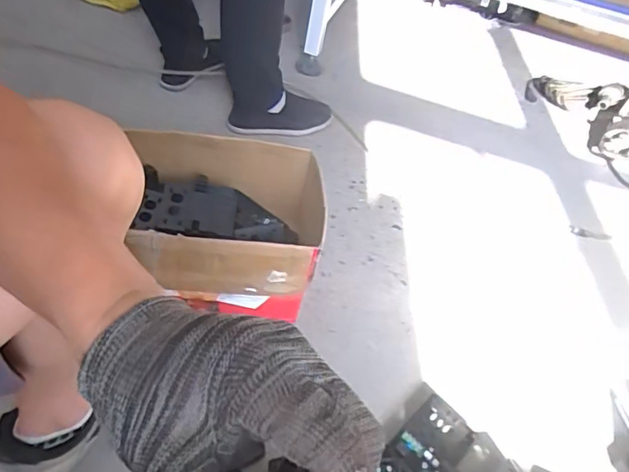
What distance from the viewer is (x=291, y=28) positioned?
1.445 metres

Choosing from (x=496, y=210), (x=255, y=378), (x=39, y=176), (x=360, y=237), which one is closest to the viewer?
(x=255, y=378)

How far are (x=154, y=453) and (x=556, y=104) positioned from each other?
144.3 cm

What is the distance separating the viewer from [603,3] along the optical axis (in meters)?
1.380

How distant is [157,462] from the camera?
8.10 inches

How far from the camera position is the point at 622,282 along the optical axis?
1.055 m

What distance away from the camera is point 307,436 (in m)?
0.191

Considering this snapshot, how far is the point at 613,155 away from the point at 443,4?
719mm

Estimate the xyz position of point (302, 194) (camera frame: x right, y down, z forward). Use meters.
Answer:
(-0.022, -0.079, 0.953)

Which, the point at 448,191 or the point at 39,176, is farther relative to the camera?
the point at 448,191

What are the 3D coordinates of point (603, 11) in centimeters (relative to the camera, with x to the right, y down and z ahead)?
(79.1, -61.5, 140.6)

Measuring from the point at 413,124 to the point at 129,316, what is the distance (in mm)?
1228

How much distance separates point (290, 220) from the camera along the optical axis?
102.6 cm

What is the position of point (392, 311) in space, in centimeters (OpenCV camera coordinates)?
(13.8, 13.1, 94.6)

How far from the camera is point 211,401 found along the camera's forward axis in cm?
20.4

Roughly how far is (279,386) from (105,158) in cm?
26.9

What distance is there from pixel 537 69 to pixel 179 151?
1271 millimetres

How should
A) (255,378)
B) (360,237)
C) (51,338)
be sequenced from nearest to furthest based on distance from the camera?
1. (255,378)
2. (51,338)
3. (360,237)

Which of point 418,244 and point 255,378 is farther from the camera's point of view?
point 418,244

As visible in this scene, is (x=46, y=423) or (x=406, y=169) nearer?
(x=46, y=423)

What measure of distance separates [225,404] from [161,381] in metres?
0.028

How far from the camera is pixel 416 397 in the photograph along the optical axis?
83.7 centimetres

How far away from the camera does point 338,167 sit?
116.1cm
